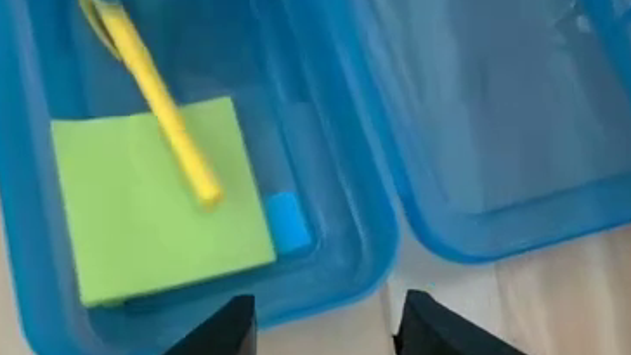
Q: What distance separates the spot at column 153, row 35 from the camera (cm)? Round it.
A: 27
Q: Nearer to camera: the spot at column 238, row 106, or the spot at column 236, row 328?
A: spot at column 236, row 328
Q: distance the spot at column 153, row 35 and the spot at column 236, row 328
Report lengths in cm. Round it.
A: 21
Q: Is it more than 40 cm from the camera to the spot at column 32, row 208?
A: no
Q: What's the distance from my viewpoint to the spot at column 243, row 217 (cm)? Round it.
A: 22
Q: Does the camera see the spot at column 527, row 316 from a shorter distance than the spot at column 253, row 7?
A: yes
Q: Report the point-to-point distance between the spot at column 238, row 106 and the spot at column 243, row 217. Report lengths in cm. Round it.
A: 6
